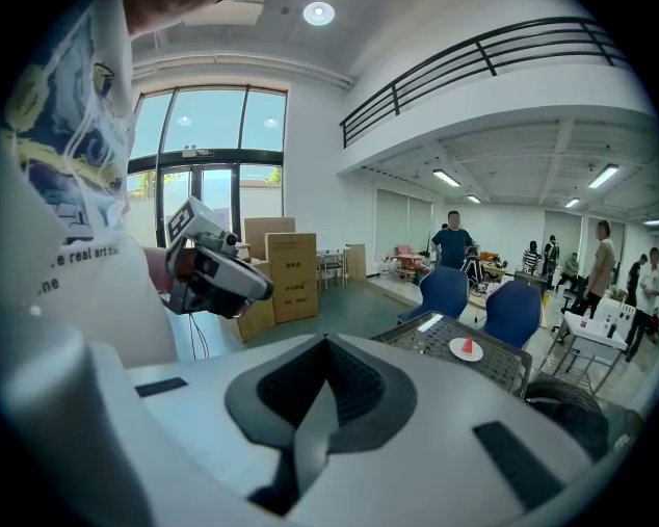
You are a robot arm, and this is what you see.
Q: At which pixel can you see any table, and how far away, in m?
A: (429,336), 0.66 m
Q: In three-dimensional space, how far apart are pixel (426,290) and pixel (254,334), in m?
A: 1.87
